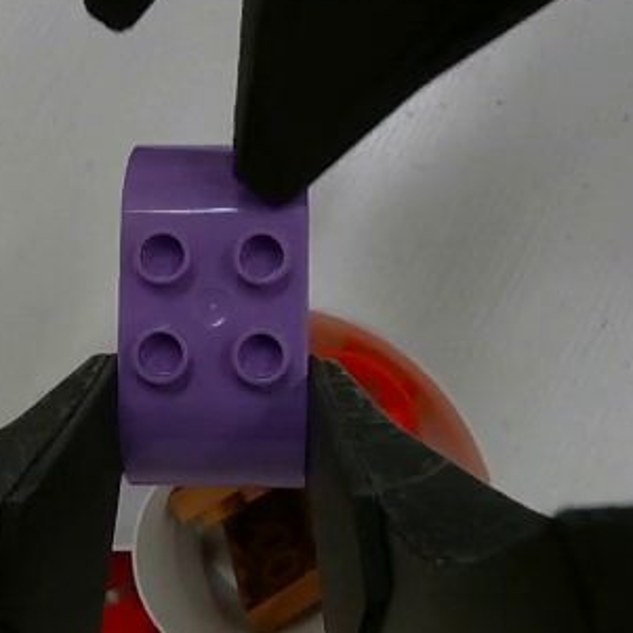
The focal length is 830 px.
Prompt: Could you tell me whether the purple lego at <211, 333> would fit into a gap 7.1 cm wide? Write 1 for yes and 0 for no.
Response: 1

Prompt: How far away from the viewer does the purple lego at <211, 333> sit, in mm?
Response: 137 mm

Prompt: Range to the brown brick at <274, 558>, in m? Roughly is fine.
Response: 0.26 m

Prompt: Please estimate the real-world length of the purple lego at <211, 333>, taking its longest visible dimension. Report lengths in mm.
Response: 59 mm

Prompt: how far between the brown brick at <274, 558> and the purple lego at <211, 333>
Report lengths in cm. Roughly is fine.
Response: 15 cm

